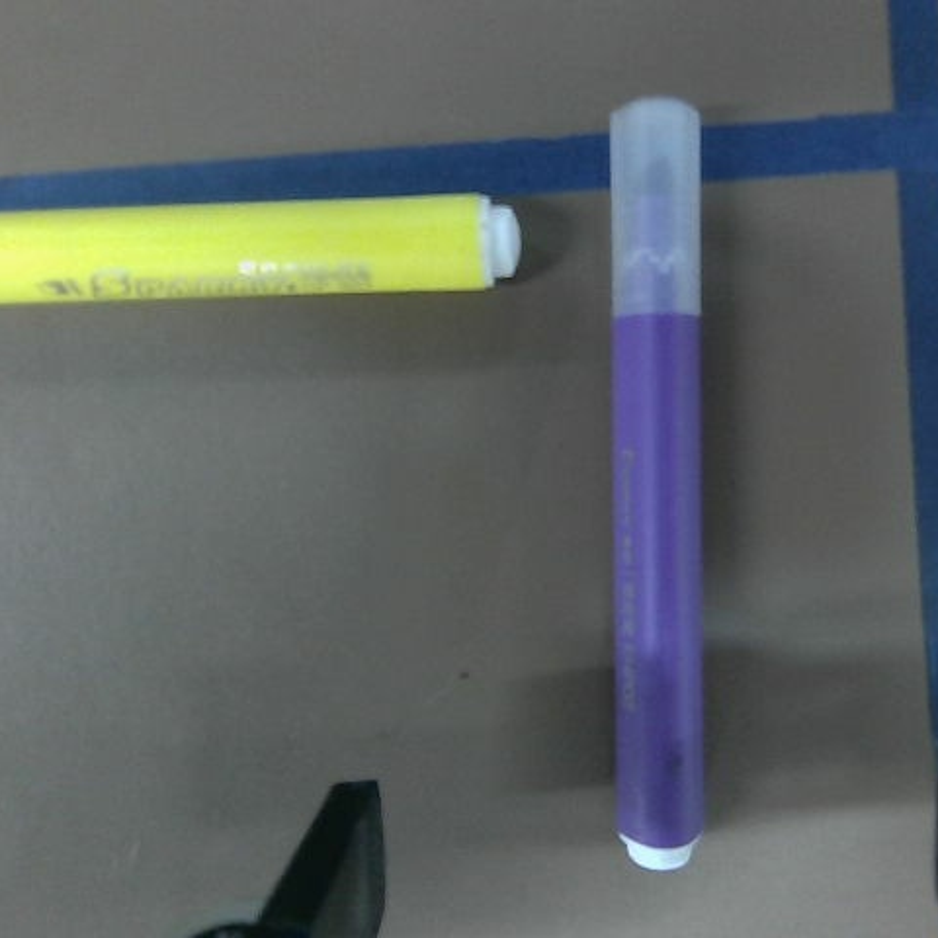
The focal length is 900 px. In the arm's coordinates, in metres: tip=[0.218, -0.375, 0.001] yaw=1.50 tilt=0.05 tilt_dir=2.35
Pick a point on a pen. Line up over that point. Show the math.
Pen: at (657, 567)
Where the gripper would land: (653, 796)
Error right in the picture ≈ 0.001 m
Error up in the picture ≈ 0.041 m
Picture right, in the arm's axes = (cos(yaw), sin(yaw)) = (cos(1.50), sin(1.50)) = (0.071, 0.997)
Picture up, in the arm's axes = (-sin(yaw), cos(yaw)) = (-0.997, 0.071)
Move = error right × picture right + error up × picture up = 0.001 × (0.071, 0.997) + 0.041 × (-0.997, 0.071) = (-0.041, 0.004) m
New position = tip + move = (0.218, -0.375) + (-0.041, 0.004) = (0.177, -0.371) m
Distance to move = √((-0.041)² + 0.004²) = 0.041 m
Lined up before the move (within 0.02 m)? 0.041 ≥ 0.02, so no
